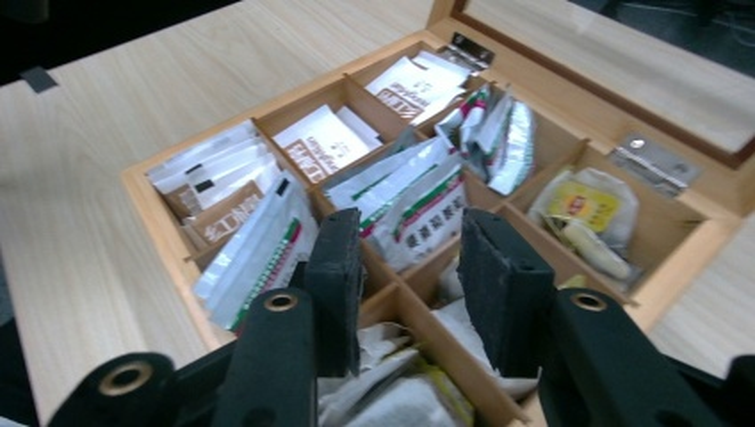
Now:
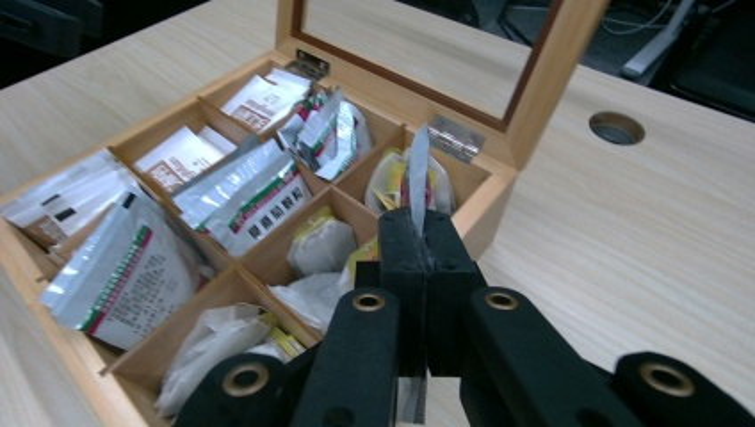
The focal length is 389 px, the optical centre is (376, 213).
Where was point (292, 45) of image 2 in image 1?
[450, 27]
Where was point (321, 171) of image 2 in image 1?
[494, 183]
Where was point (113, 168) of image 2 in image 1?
[253, 141]
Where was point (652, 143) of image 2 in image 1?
out of view
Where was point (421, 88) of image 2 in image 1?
[616, 97]
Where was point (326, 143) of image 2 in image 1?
[497, 149]
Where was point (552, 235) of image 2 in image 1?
[734, 293]
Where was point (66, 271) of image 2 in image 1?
[219, 259]
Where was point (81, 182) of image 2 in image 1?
[222, 153]
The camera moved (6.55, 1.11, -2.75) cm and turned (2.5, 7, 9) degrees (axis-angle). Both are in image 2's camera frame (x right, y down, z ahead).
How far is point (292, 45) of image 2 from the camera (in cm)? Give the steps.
In image 1: (450, 27)
Lens distortion: small
Corrected for the turn = (450, 27) rotated by (-2.5, -7, -9) degrees = (373, 44)
Shift in x = 373 - 292 = 81 px
Pixels from centre = 373 - 376 = -3 px
Depth = (focal length × move right - pixels from centre × move ahead) / shift = (389 × 6.55 - (-3) × (-2.75)) / 81 = (2547.95 - 8.25) / 81 = 2539.7 / 81 = 31.4 cm
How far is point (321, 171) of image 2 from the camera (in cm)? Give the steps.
In image 1: (494, 183)
Lens distortion: small
Corrected for the turn = (494, 183) rotated by (-2.5, -7, -9) degrees = (439, 187)
Shift in x = 439 - 321 = 118 px
Pixels from centre = 439 - 376 = 63 px
Depth = (focal length × move right - pixels from centre × move ahead) / shift = (389 × 6.55 - 63 × (-2.75)) / 118 = (2547.95 - (-173.25)) / 118 = 2721.2 / 118 = 23.1 cm
